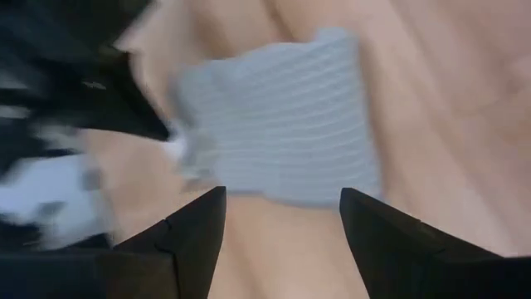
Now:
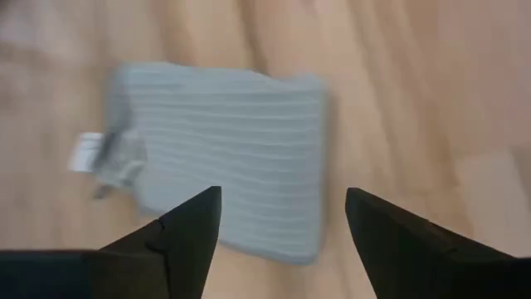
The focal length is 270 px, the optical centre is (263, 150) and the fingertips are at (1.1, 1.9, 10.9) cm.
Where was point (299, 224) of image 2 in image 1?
[357, 168]
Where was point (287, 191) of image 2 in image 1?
[337, 140]
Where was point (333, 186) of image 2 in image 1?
[381, 123]
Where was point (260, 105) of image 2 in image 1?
[295, 70]
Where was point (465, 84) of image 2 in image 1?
out of view
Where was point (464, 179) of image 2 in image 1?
[522, 84]
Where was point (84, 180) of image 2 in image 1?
[172, 178]
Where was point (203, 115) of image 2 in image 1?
[249, 96]
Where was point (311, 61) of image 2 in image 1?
[331, 13]
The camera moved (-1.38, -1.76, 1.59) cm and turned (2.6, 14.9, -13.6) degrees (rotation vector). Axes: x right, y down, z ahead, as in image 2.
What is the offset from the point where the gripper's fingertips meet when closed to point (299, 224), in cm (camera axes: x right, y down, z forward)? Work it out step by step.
In image 1: (357, 168)
Lens distortion: small
Corrected for the turn = (357, 168) rotated by (-2.6, -14.9, 13.6) degrees = (276, 192)
Disparity in y = 192 - 224 = -32 px
Pixels from centre = 192 - 150 = 42 px
Depth = (focal length * move down - pixels from centre * move ahead) / disparity = (270 * (-1.76) - 42 * 1.59) / (-32) = (-475.2 - 66.78) / (-32) = -541.98 / (-32) = 16.9 cm
Right of the camera = (x - centre x) * depth / focal length = (299 - 263) * 16.9 / 270 = 2.3 cm
Down from the camera = (y - centre y) * depth / focal length = (224 - 150) * 16.9 / 270 = 4.6 cm
Offset = (right, down, depth) - fingertips = (2.3, 4.6, 16.9) - (1.1, 1.9, 10.9) = (1.2, 2.7, 6.0) cm
Between the fingers? no
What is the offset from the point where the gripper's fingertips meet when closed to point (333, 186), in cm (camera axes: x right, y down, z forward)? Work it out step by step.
In image 1: (381, 123)
Lens distortion: small
Corrected for the turn = (381, 123) rotated by (-2.6, -14.9, 13.6) degrees = (306, 155)
Disparity in y = 155 - 186 = -31 px
Pixels from centre = 155 - 150 = 5 px
Depth = (focal length * move down - pixels from centre * move ahead) / disparity = (270 * (-1.76) - 5 * 1.59) / (-31) = (-475.2 - 7.95) / (-31) = -483.15 / (-31) = 15.6 cm
Right of the camera = (x - centre x) * depth / focal length = (333 - 263) * 15.6 / 270 = 4.0 cm
Down from the camera = (y - centre y) * depth / focal length = (186 - 150) * 15.6 / 270 = 2.1 cm
Offset = (right, down, depth) - fingertips = (4.0, 2.1, 15.6) - (1.1, 1.9, 10.9) = (2.9, 0.2, 4.7) cm
Between the fingers? no
